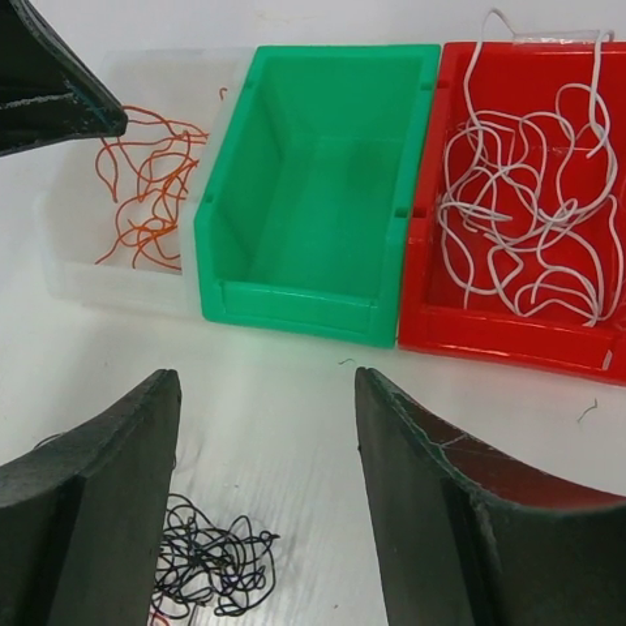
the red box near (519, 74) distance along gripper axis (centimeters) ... 23.5
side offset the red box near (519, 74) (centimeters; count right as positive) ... +14.8
